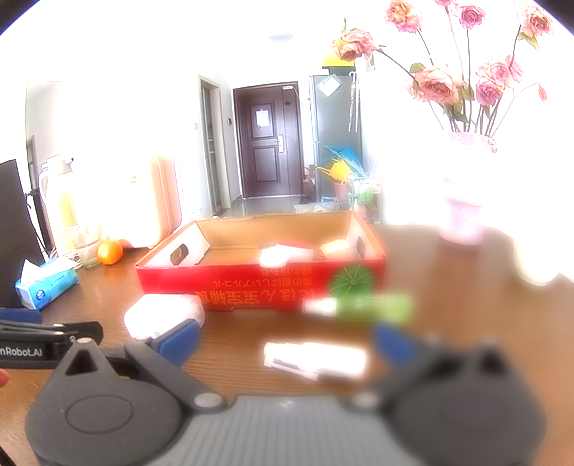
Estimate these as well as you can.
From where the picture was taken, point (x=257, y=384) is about 9 inches away.
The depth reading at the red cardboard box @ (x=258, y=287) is 13 inches.
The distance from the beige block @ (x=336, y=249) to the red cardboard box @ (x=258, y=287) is 6 inches.
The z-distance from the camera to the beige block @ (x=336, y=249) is 16 inches.
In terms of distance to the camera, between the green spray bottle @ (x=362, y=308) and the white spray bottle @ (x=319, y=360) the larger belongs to the green spray bottle.
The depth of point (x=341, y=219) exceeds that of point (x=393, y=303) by 9 inches.
